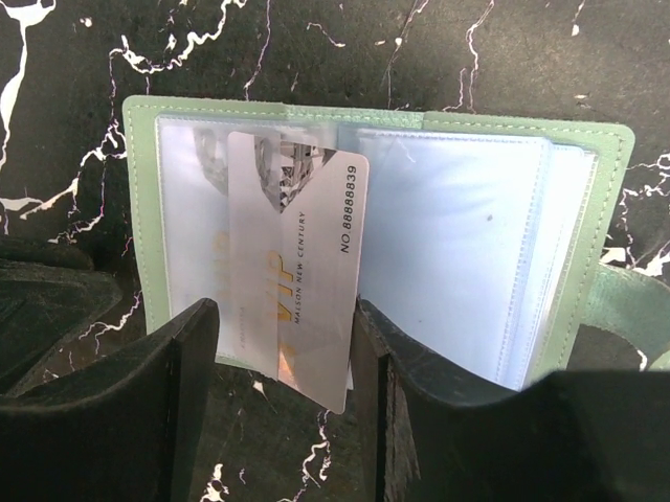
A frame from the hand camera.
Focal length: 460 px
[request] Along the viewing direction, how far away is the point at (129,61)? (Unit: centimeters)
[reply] 15.2 cm
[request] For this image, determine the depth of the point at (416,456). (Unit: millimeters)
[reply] 64 mm
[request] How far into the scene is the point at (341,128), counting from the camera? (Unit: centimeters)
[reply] 14.4 cm
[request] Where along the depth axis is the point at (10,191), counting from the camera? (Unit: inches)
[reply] 7.0 in
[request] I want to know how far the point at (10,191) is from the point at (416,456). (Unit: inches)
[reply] 7.6 in
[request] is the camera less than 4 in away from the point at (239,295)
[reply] no
